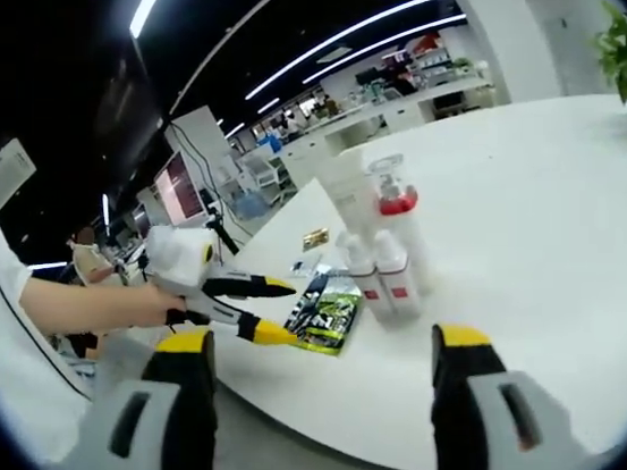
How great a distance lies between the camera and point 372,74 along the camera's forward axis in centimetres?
401.3

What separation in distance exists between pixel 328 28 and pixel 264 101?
2359 mm

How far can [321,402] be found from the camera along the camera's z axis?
210 millimetres

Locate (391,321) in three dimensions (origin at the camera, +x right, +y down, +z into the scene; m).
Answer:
(0.092, 0.104, 0.258)

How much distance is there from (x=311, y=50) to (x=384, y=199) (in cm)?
511.5

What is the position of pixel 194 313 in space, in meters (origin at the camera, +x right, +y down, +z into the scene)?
(-0.138, 0.092, 0.241)

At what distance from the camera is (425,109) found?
2.058 meters

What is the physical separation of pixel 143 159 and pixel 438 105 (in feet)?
10.222

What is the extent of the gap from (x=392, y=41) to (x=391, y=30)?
0.293 m

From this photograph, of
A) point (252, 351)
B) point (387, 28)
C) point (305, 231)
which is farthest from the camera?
point (387, 28)

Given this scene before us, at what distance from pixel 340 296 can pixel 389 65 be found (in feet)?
16.356

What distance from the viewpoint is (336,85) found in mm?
4683

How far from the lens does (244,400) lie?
0.253 m

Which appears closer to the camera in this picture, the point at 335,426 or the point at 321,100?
the point at 335,426

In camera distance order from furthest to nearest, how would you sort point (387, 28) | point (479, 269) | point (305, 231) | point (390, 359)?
point (387, 28)
point (305, 231)
point (479, 269)
point (390, 359)

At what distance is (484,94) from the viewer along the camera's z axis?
2.010 meters

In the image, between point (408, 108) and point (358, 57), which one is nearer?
point (408, 108)

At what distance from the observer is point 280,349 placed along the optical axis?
308mm

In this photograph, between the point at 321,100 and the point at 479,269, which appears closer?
the point at 479,269

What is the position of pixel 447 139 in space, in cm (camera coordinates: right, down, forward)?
(44.4, -31.6, 65.3)

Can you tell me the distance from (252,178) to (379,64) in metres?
3.791

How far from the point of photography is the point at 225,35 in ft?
7.132

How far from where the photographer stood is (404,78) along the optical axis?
2.685m
